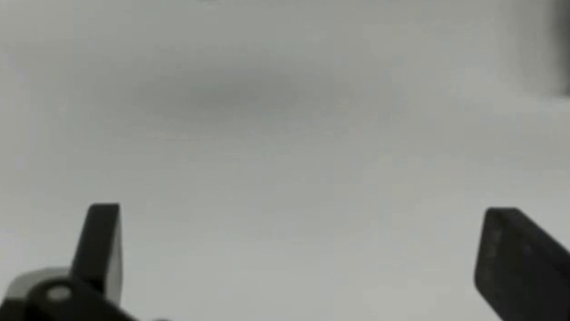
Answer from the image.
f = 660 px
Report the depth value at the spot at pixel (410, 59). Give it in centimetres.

Roughly 33.1 cm.

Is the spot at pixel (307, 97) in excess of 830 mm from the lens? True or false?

false

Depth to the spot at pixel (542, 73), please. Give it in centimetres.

It's 34.0 cm away.

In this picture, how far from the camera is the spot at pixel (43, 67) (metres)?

Estimated at 0.319 m.

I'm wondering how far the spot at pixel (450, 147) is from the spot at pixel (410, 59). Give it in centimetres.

It's about 5.6 cm.

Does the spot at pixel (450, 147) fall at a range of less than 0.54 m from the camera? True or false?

true

